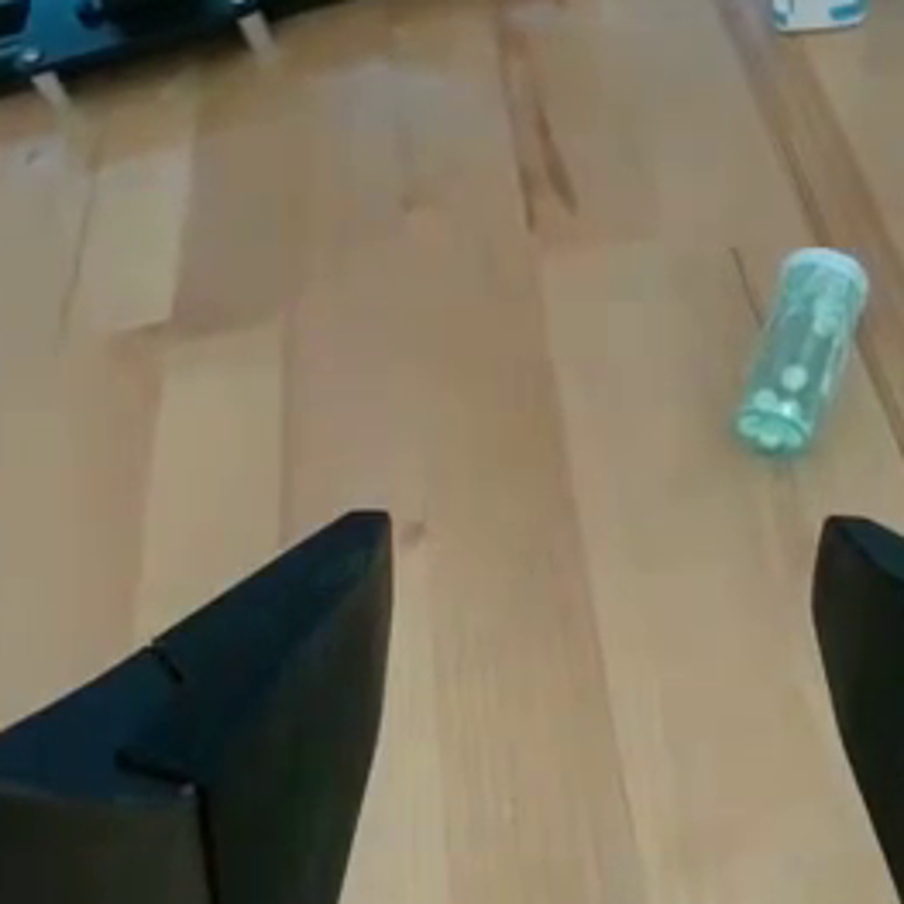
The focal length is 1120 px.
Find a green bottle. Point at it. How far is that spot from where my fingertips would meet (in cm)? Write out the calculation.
Where the fingertips would meet: pixel (611, 575), depth: about 11.0 cm
Green bottle: pixel (799, 345), depth: about 32.5 cm
Ahead = object depth - fingertip depth = 32.5 - 11.0 = 21.5 cm
Right of the fingertips: about 7.5 cm
Down from the fingertips: about -3.0 cm
Distance = sqrt(ahead^2 + right^2 + down^2) = sqrt(21.5^2 + 7.5^2 + (-3.0)^2) = 23.0 cm
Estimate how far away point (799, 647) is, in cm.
29.0
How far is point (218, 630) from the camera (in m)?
0.079
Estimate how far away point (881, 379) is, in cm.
33.5
